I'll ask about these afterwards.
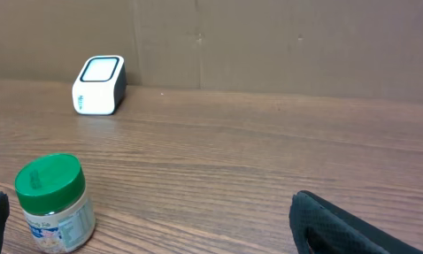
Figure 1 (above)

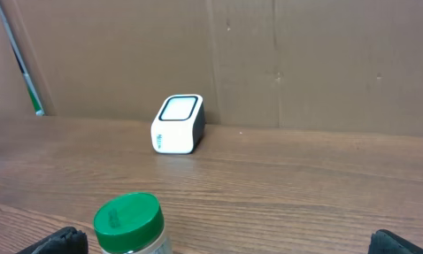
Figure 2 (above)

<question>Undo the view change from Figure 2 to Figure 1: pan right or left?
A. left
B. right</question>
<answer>A</answer>
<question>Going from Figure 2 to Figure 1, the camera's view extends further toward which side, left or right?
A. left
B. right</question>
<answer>B</answer>
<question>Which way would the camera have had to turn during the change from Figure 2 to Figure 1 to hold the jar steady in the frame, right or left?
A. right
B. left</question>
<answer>B</answer>
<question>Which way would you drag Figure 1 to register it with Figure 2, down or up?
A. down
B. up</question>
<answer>A</answer>
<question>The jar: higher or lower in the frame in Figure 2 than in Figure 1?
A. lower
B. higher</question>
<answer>A</answer>
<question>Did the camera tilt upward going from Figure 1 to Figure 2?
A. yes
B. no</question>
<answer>A</answer>
